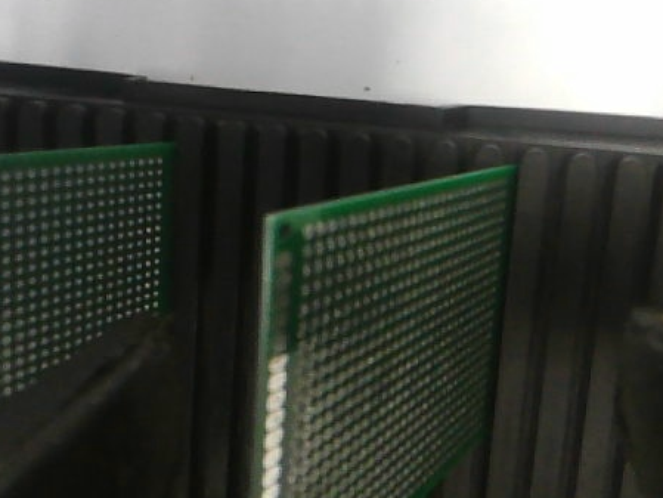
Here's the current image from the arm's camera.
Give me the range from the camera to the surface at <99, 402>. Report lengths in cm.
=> 8.9
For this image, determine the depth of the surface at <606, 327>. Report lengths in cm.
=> 14.8
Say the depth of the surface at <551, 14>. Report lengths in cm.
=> 17.1
